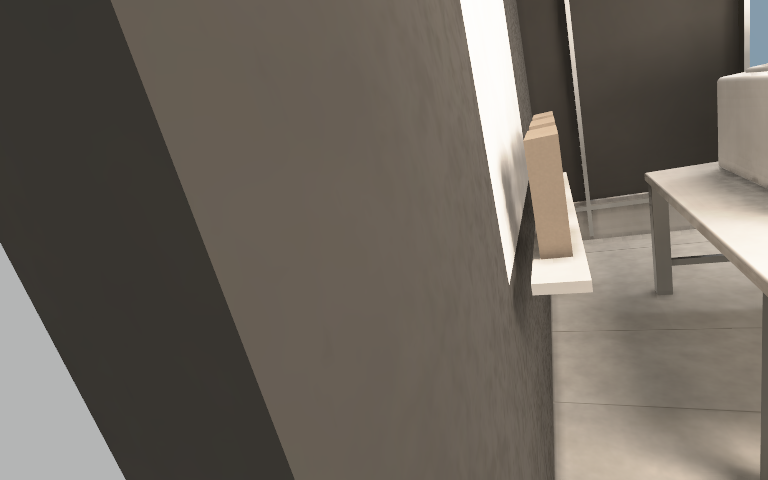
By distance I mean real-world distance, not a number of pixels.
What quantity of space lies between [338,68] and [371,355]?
21.1 cm

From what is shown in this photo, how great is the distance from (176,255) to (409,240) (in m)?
0.240

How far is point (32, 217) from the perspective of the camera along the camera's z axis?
8.02 inches

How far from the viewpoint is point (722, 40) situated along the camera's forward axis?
2828mm

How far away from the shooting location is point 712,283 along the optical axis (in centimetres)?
242.0

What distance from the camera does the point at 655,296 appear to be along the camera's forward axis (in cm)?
243.6

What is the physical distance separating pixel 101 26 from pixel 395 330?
10.47 inches

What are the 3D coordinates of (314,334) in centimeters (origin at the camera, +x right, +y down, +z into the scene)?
(-4.0, 5.4, 22.8)

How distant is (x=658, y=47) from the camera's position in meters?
2.967

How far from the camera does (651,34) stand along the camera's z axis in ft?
9.699

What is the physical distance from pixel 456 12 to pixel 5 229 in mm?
763

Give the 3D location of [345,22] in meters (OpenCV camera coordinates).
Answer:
(-0.030, -0.171, 0.312)

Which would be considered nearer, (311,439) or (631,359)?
(311,439)

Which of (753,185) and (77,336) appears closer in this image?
(77,336)

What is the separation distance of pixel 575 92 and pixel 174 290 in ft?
11.712

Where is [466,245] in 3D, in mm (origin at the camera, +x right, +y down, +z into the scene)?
(125, 8, 603)

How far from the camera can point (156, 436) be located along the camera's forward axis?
9.21 inches

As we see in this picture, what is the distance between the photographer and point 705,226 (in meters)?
1.449

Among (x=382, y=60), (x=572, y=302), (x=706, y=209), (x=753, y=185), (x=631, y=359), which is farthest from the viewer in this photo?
(x=572, y=302)

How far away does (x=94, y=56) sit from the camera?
0.502 feet

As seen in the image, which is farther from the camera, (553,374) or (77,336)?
(553,374)

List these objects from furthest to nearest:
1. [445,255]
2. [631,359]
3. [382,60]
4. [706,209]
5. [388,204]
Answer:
[631,359] > [706,209] > [445,255] > [382,60] > [388,204]
